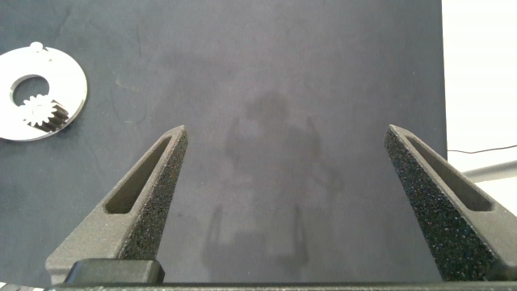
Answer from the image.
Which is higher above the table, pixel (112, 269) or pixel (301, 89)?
Pixel (112, 269).
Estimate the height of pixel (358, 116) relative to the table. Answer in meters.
0.000 m.
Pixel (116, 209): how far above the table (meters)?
0.264 m.
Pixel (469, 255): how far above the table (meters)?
0.278 m.
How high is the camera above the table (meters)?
0.351 m.
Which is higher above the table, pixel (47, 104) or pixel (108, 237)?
Pixel (108, 237).
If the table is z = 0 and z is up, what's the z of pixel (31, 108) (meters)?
0.034 m.
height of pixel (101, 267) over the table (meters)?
0.279 m.
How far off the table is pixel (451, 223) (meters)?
0.273 m.
